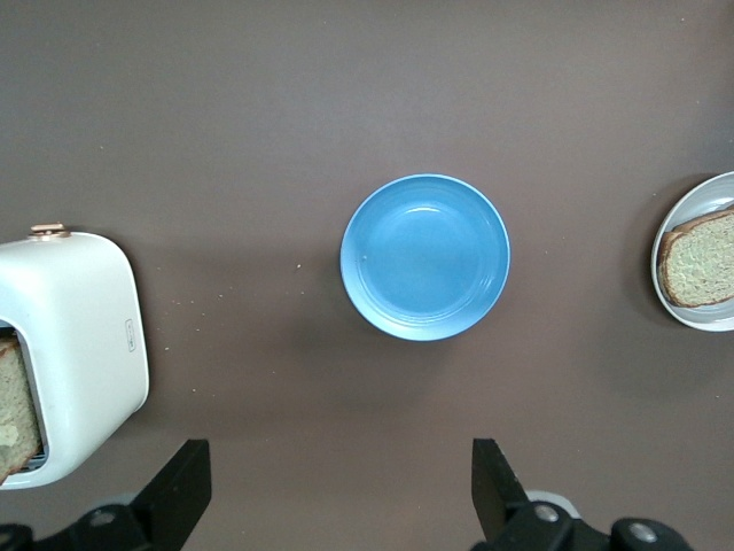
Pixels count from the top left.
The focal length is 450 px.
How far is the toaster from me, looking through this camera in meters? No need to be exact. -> Along the camera's viewing axis, the toaster is 0.41 metres out.
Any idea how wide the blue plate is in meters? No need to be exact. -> From the image, the width of the blue plate is estimated at 0.20 metres.
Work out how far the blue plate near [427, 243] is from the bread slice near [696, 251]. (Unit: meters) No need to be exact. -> The actual distance between the blue plate near [427, 243] and the bread slice near [696, 251] is close to 0.32 metres.
